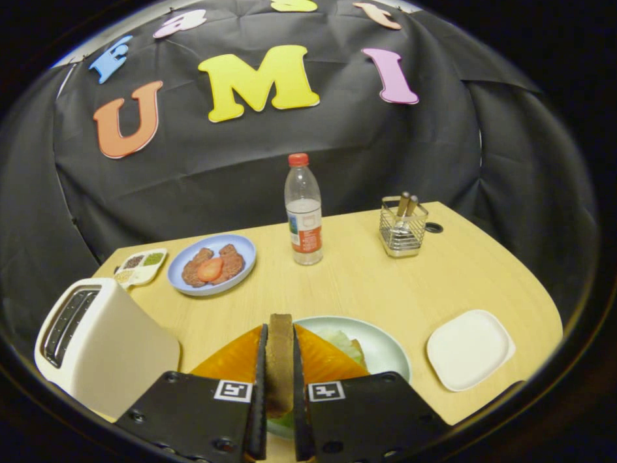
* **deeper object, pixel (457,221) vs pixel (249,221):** pixel (249,221)
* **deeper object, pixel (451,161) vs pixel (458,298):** pixel (451,161)
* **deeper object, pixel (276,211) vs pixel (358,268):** pixel (276,211)
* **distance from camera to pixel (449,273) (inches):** 13
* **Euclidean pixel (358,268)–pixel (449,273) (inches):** 8
